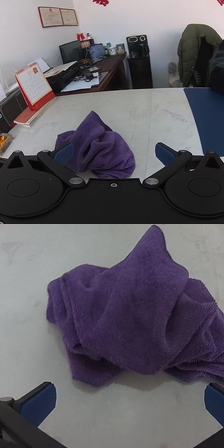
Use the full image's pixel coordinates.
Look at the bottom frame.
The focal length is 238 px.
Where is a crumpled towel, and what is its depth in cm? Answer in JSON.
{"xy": [141, 315], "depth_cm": 24.5}
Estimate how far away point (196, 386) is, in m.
0.26
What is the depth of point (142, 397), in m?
0.25
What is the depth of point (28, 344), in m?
0.27
